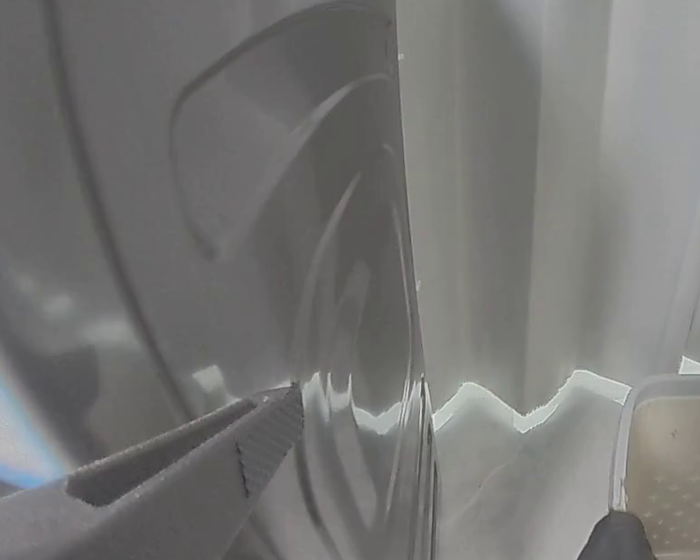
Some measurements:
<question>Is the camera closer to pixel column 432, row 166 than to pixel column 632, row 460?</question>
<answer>no</answer>
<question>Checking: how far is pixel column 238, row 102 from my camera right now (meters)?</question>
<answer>0.144</answer>
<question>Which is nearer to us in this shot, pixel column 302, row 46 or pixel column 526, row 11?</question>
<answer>pixel column 302, row 46</answer>
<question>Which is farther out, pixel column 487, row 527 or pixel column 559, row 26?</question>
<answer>pixel column 487, row 527</answer>
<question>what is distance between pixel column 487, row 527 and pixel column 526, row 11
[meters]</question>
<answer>0.708</answer>
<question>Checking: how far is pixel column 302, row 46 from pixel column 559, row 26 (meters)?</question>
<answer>0.410</answer>
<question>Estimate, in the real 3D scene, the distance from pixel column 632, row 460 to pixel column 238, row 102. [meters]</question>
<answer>0.437</answer>
